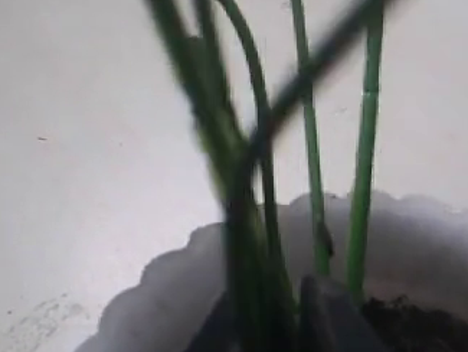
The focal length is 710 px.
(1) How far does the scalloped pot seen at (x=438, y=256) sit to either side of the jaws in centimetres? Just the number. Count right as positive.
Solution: +3.3
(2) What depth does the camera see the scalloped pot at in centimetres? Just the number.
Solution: 15.2
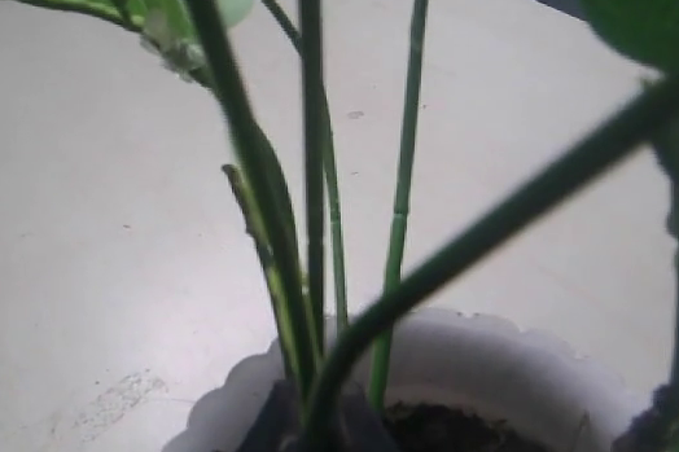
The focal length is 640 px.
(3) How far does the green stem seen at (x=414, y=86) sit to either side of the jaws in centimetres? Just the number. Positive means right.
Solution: +5.6
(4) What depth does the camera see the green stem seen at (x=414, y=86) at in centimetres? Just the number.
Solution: 35.1
